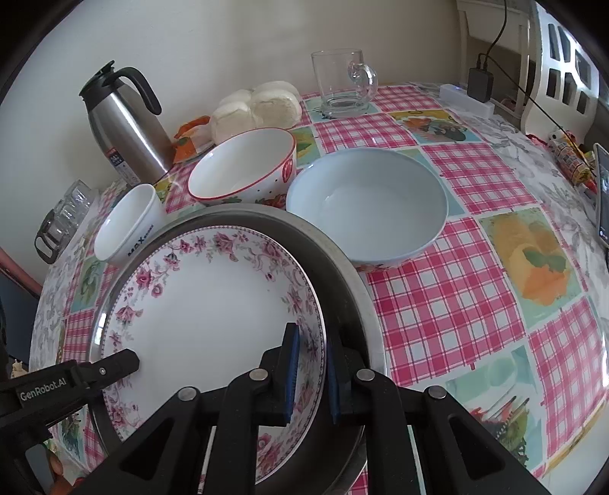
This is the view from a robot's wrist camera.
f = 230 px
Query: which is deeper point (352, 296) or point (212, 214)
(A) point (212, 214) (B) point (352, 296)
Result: (A) point (212, 214)
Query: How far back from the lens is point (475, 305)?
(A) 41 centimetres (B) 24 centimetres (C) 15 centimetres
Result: (C) 15 centimetres
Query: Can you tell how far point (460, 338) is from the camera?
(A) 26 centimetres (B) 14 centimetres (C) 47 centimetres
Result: (B) 14 centimetres
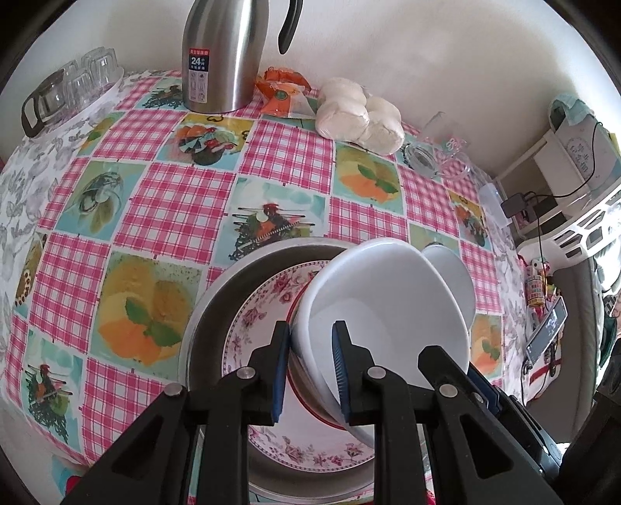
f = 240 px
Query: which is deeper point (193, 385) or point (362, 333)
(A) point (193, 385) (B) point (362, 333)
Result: (B) point (362, 333)
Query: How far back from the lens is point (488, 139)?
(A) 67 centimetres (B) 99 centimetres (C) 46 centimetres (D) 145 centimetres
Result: (C) 46 centimetres
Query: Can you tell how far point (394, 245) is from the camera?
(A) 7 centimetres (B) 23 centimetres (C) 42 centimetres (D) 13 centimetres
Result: (D) 13 centimetres
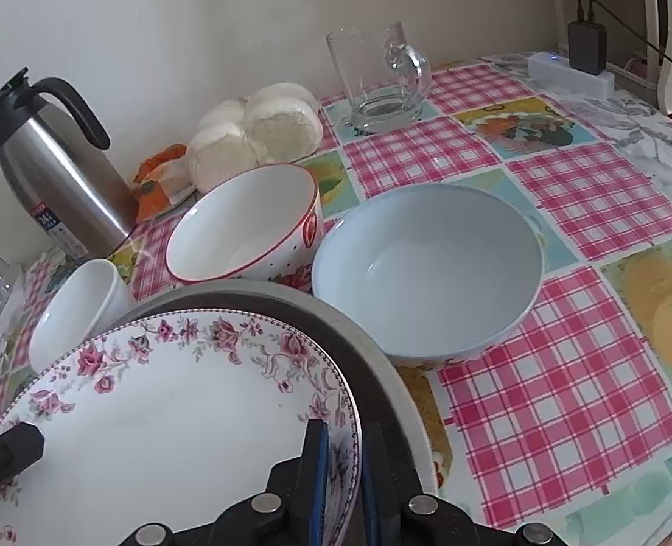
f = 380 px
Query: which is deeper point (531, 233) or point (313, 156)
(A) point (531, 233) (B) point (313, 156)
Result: (B) point (313, 156)
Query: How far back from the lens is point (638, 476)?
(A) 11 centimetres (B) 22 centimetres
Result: (A) 11 centimetres
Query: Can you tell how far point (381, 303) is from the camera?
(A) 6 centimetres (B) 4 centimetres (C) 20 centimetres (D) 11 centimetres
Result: (C) 20 centimetres
